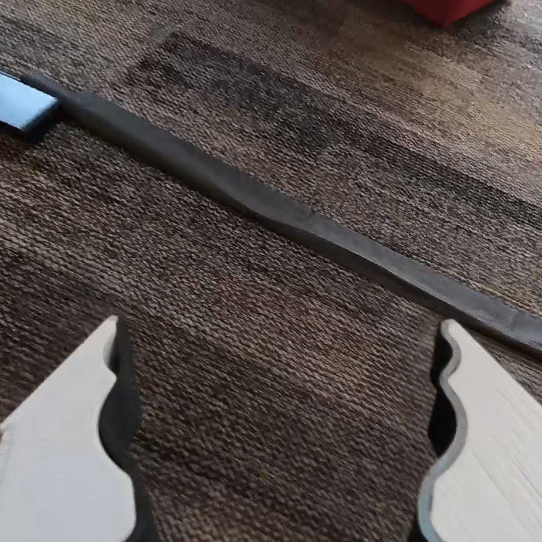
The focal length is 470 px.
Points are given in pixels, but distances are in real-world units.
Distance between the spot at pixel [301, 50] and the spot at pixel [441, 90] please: 25.5 cm
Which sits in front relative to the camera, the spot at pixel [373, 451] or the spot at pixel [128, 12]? the spot at pixel [373, 451]
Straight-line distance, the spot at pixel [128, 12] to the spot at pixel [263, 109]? 30.2 cm
